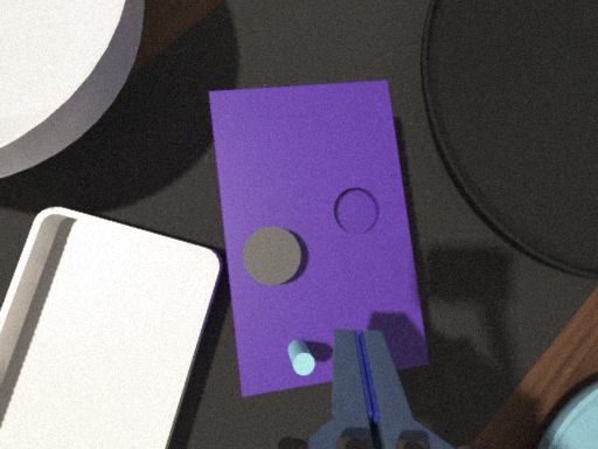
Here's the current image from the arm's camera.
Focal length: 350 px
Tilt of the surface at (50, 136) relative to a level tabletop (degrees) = 85
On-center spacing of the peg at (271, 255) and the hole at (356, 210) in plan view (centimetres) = 5.0
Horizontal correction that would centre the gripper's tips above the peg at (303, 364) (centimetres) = 2.1
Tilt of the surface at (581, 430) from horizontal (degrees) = 0
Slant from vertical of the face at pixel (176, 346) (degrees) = 90
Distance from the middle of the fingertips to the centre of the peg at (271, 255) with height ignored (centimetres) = 4.1
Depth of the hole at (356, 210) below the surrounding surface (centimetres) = 0.6
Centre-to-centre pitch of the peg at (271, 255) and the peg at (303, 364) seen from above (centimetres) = 4.8
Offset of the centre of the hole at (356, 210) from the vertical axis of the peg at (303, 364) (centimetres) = 7.5
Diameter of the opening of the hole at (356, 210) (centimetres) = 2.4
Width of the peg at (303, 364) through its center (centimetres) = 0.9
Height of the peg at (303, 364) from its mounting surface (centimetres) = 2.3
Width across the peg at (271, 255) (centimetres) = 2.7
